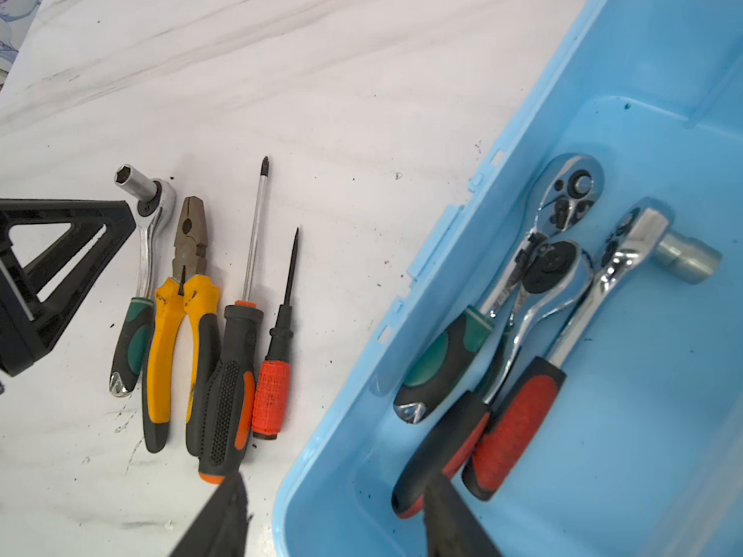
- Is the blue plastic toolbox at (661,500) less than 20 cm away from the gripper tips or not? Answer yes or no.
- Yes.
